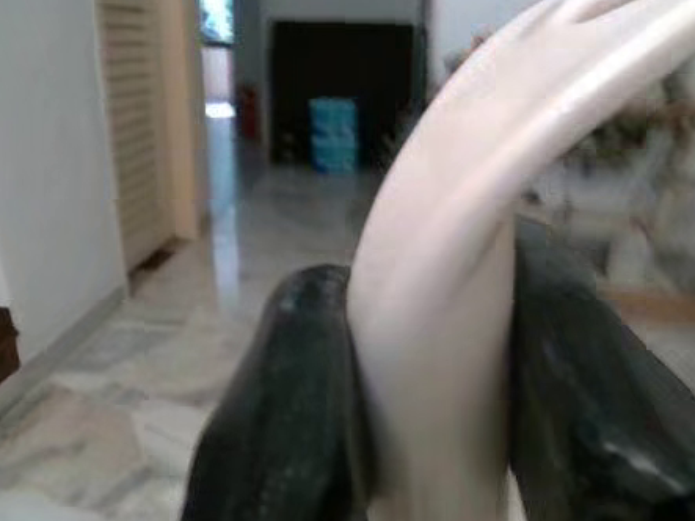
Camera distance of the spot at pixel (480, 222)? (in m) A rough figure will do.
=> 0.06m
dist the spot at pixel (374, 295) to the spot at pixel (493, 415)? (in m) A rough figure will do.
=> 0.02m
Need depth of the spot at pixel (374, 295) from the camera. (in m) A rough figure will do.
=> 0.07m
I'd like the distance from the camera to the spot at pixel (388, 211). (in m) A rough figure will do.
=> 0.07m
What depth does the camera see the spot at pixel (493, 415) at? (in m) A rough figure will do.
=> 0.07m
